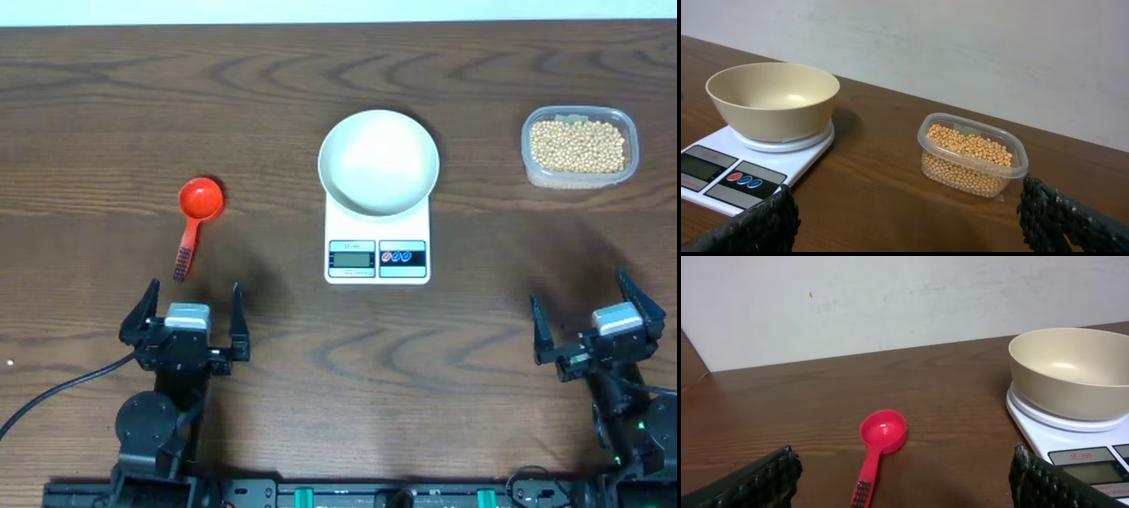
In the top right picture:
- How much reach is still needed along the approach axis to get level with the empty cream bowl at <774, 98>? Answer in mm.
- That'd be 300 millimetres.
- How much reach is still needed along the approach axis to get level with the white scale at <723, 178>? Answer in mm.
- That'd be 146 millimetres.
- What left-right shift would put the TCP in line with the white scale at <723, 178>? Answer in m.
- 0.217 metres to the left.
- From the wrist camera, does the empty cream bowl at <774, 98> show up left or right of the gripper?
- Pretty sure it's left.
